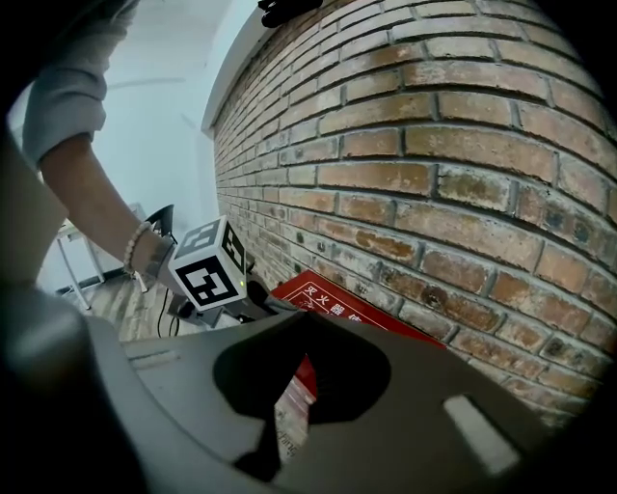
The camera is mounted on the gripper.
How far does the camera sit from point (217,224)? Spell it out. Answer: fifteen centimetres
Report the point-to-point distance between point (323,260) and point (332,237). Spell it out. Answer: seven centimetres
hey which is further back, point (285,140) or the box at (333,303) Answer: point (285,140)
